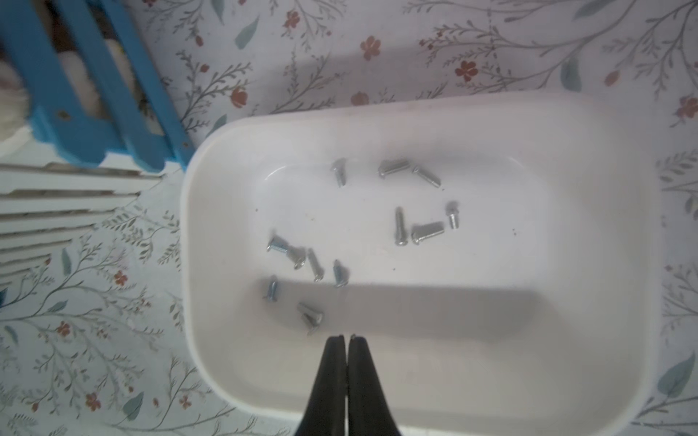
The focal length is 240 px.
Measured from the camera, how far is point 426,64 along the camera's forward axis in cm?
18.5

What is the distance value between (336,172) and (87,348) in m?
0.31

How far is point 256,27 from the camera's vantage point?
208 millimetres

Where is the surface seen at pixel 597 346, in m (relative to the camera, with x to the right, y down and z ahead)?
(0.136, 0.067, 0.132)

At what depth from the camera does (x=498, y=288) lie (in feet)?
0.58

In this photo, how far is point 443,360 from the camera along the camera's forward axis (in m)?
0.17

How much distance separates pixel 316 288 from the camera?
0.662ft

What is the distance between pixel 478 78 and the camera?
7.06 inches

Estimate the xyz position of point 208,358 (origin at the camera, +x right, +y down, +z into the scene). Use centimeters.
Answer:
(-8.7, 8.5, 15.4)

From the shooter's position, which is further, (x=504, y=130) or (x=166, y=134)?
(x=166, y=134)

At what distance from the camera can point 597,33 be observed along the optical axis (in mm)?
165

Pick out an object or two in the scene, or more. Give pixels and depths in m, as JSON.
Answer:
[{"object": "dozen screws", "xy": [426, 232], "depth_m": 0.184}, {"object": "storage box", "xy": [611, 245], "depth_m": 0.125}]

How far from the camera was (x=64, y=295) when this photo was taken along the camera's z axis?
25.4 centimetres

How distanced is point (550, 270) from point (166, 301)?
324 millimetres

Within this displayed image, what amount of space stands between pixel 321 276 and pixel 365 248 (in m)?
0.04

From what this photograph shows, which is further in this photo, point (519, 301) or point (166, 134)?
point (166, 134)

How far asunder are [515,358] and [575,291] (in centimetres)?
5.7

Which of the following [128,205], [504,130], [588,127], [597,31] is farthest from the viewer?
[128,205]
